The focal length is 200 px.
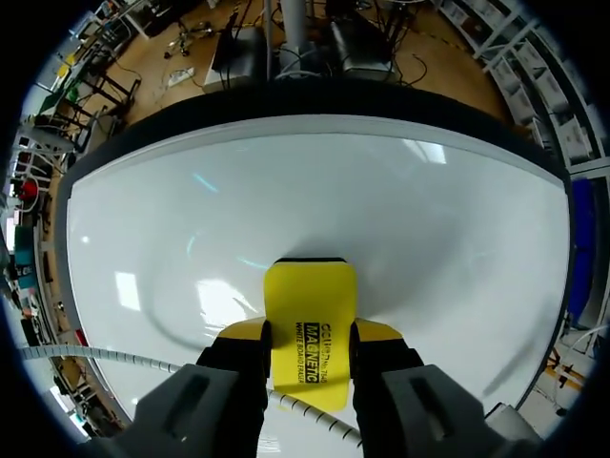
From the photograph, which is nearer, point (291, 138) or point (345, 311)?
point (345, 311)

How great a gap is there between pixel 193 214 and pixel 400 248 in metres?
0.15

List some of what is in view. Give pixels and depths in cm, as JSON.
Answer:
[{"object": "yellow eraser", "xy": [310, 286], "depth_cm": 9.4}]

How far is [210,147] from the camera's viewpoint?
12.8cm

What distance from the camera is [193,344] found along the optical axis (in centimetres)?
12.9

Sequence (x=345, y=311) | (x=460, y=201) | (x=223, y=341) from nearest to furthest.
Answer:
(x=223, y=341) → (x=345, y=311) → (x=460, y=201)

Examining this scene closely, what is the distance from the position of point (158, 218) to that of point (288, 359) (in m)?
0.14

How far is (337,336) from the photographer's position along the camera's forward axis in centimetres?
9.2

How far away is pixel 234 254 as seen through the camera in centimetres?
12.8

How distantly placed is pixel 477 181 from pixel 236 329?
20.4 centimetres

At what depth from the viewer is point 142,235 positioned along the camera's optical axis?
0.427 ft

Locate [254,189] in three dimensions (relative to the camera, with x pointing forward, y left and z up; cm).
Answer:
(12.8, 3.6, 2.9)

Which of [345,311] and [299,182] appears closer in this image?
[345,311]

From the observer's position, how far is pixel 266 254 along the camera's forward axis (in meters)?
0.13

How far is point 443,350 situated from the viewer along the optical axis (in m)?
0.12

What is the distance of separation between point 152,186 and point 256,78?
2.392 feet

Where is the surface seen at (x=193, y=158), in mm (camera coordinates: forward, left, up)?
(129, 90, 58)

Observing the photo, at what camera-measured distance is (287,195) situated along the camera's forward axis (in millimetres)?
127
